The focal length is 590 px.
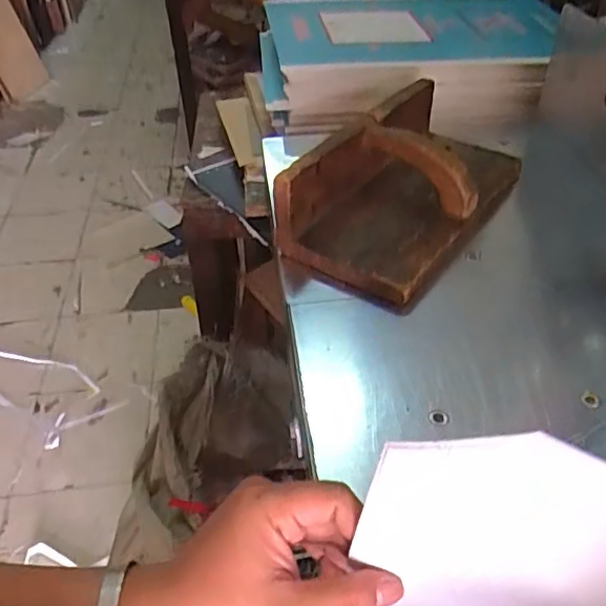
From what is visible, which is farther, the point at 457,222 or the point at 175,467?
the point at 175,467

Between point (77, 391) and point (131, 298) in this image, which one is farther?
point (131, 298)

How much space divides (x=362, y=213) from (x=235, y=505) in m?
0.417

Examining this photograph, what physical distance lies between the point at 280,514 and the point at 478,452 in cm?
12.6

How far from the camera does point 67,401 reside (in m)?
1.484

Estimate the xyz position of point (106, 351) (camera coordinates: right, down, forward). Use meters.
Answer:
(-0.545, 0.134, 1.643)

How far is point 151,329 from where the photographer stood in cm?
171.2

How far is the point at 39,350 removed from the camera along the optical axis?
1.608 metres

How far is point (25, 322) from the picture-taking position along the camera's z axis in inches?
67.57

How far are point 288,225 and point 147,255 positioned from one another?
138.5 centimetres

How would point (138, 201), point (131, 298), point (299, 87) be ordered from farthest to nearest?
point (138, 201) > point (131, 298) > point (299, 87)

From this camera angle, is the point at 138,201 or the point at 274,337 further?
the point at 138,201

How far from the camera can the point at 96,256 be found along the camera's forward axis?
1.898m

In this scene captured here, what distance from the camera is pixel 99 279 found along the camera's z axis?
74.12 inches

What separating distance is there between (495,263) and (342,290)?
168mm

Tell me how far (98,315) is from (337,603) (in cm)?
152.3

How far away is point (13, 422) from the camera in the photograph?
1464mm

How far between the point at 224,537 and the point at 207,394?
720 millimetres

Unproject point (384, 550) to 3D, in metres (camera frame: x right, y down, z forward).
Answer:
(0.043, 0.131, 0.312)

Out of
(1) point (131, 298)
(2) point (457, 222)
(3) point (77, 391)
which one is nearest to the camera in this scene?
(2) point (457, 222)

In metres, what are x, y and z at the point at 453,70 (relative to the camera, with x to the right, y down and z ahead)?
(0.217, -0.336, 0.844)

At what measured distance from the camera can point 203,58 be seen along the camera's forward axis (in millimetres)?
2071

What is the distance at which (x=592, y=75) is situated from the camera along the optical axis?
0.726 m
